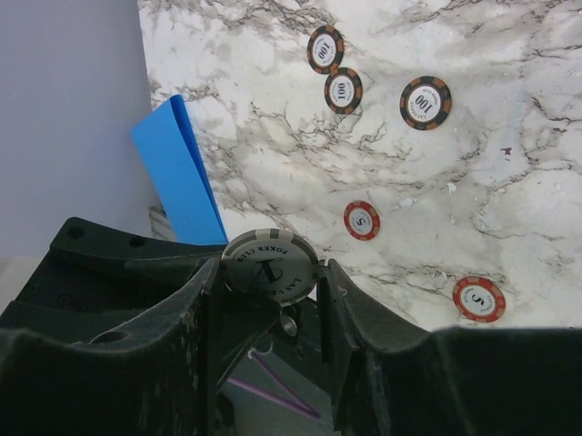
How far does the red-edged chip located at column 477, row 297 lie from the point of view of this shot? 28.7 cm
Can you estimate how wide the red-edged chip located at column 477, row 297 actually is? 4.0 cm
